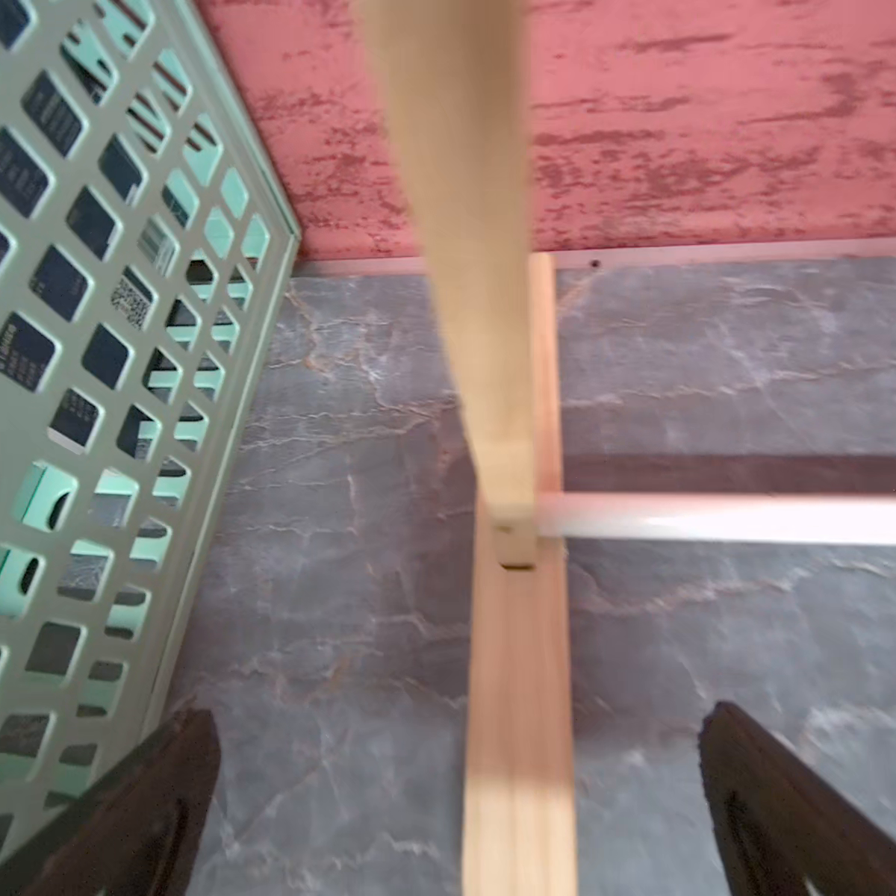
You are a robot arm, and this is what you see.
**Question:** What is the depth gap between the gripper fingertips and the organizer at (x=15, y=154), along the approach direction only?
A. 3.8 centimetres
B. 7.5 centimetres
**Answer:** B.

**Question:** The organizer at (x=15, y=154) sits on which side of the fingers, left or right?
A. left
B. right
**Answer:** A.

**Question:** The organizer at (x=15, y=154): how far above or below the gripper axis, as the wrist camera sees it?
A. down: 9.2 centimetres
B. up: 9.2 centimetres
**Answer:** B.

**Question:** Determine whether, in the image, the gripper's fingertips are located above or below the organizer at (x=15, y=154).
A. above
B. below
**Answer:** B.

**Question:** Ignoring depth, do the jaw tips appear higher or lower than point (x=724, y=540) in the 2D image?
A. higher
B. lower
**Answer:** B.

